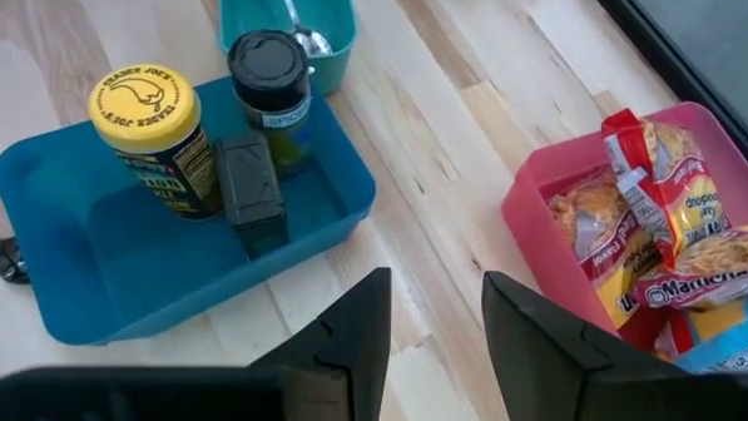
[request] Is the yellow-lidded jar at pixel (143,100) neither left of the centre nor in the exact middle of the photo?
[reply] no
[request] Which way does the yellow-lidded jar at pixel (143,100) slide in the picture if it's pulled away from the black-lidded jar at pixel (268,63), right or left?
[reply] left
[request] Suppose two copies of the red tray at pixel (564,163) slid sideways at the same speed in opposite directions. Which way, left or right, is the one that exits the photo first going?
[reply] right
[request] If a crop mistakenly cut the part of the red tray at pixel (564,163) out of the photo, which half was kept, left or right?
[reply] left
